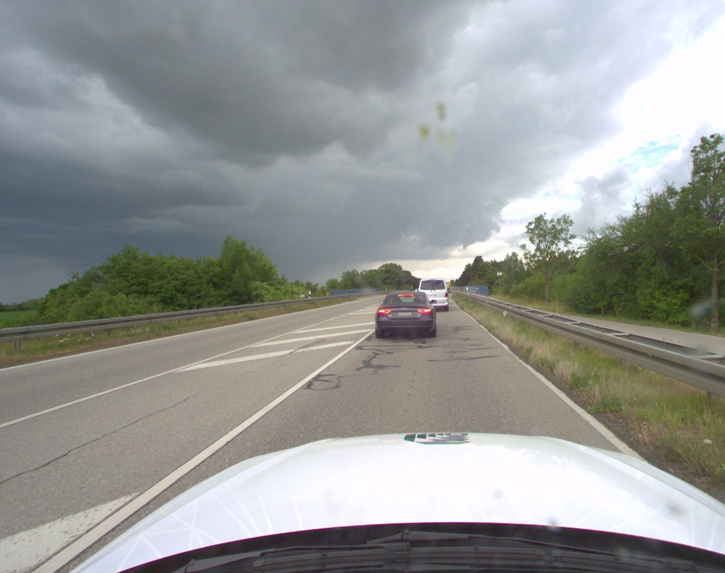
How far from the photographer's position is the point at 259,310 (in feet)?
76.7

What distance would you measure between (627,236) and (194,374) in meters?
14.6

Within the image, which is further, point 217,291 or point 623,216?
point 217,291

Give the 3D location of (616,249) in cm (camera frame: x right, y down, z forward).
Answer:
(1084, -153, 1506)

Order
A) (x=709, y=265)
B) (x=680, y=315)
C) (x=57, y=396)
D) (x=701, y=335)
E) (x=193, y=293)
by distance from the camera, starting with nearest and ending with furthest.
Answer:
1. (x=57, y=396)
2. (x=701, y=335)
3. (x=709, y=265)
4. (x=680, y=315)
5. (x=193, y=293)

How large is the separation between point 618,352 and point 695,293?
452 inches

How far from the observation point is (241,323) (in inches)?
753

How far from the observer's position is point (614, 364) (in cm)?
549

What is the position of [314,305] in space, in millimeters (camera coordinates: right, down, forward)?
(-3522, 1466, 32082)

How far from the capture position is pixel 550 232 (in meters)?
25.2

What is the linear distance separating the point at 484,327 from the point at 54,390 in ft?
36.5

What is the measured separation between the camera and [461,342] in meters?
10.4

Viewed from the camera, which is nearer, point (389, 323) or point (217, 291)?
point (389, 323)

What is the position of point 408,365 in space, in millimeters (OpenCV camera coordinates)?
(929, 1509, 7521)

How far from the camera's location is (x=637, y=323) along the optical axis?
1260 centimetres

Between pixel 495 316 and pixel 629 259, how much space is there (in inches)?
258

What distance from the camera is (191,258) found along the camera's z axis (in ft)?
94.2

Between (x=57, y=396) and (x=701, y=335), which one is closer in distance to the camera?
(x=57, y=396)

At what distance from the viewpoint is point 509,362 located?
731 cm

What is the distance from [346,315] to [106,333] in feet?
35.3

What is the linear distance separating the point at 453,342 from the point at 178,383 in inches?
248

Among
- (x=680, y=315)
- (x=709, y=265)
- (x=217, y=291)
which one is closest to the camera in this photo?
(x=709, y=265)

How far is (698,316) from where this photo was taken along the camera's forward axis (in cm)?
1163
